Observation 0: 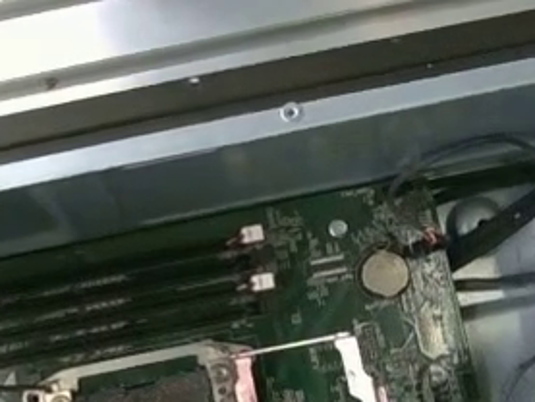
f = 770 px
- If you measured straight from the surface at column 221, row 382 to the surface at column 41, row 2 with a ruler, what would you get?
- about 20.4 centimetres
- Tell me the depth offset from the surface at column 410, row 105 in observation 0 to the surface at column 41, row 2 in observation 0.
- about 17.4 centimetres
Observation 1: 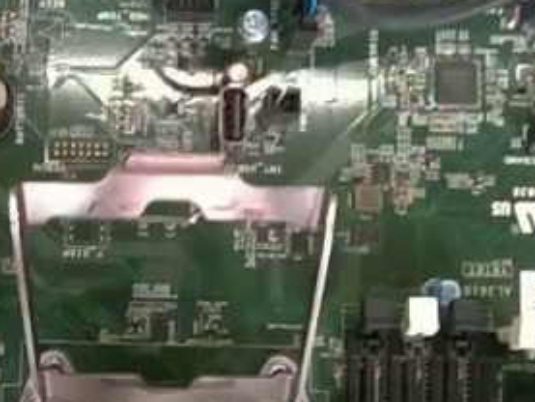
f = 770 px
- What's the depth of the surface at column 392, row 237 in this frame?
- about 19.8 centimetres
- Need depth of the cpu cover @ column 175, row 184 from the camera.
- about 19.2 centimetres
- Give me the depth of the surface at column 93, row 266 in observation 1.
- about 18.6 centimetres
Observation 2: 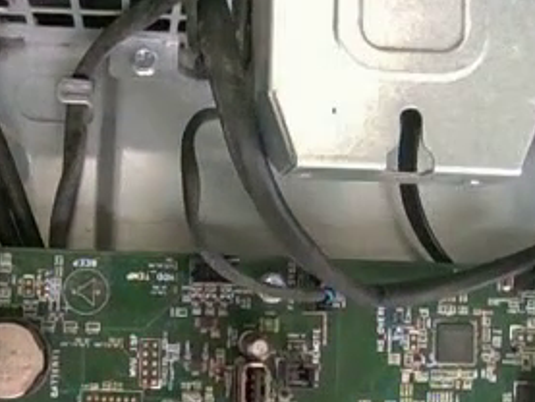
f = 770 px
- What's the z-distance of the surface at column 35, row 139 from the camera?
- about 22.3 centimetres
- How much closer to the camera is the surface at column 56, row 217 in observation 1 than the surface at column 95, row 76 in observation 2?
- 4.0 centimetres
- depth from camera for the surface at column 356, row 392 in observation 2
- about 21.2 centimetres
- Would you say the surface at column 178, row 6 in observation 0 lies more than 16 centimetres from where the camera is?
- yes
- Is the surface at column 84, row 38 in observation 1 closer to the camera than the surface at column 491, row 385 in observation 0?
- yes
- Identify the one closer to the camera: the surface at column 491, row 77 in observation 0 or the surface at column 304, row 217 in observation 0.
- the surface at column 491, row 77 in observation 0
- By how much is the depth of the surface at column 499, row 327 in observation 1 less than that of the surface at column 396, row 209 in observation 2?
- 3.8 centimetres
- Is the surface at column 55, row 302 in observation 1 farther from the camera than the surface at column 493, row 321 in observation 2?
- no
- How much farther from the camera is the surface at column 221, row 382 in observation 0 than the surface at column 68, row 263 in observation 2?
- 11.8 centimetres
